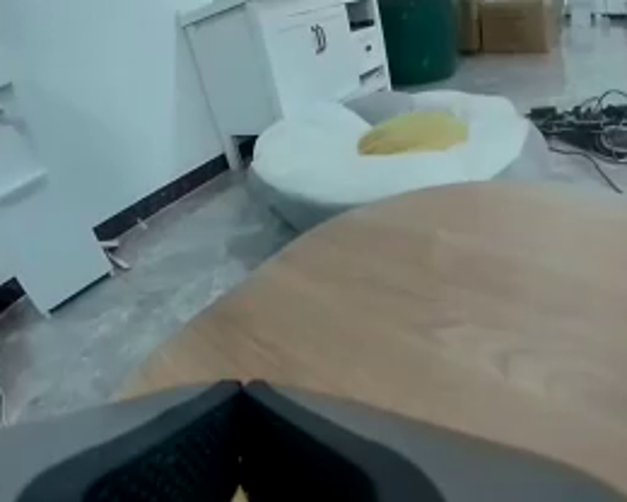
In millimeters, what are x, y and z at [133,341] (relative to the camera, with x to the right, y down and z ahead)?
(-471, 254, 894)

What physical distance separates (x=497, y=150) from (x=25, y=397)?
1.395 metres

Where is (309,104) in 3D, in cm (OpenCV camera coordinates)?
(-0.4, -62.7, 149.1)

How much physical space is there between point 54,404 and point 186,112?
1314 mm

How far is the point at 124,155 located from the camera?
4.446 feet

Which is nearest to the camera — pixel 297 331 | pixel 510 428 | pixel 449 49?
pixel 510 428

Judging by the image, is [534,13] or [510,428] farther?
[534,13]

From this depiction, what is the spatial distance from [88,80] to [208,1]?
741mm

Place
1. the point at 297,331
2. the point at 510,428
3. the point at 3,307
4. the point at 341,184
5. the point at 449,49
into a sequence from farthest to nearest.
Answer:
the point at 449,49 > the point at 3,307 > the point at 341,184 > the point at 297,331 > the point at 510,428

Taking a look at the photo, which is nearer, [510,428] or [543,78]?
[510,428]

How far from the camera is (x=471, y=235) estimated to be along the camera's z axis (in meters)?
0.288

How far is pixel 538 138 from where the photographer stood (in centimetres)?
97.6

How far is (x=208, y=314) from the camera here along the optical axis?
0.273m

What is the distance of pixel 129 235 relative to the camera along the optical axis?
141.8 centimetres

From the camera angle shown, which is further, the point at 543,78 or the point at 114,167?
the point at 543,78

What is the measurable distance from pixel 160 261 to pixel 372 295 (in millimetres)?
1098

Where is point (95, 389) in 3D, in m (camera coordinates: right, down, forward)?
(-0.515, 0.355, 0.770)

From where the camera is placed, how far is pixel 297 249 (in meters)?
0.321

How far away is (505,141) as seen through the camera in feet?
3.036

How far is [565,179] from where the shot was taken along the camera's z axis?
3.655 feet

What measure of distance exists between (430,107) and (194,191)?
1113 mm

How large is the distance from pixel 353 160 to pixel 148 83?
3.294ft

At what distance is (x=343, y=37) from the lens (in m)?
1.592
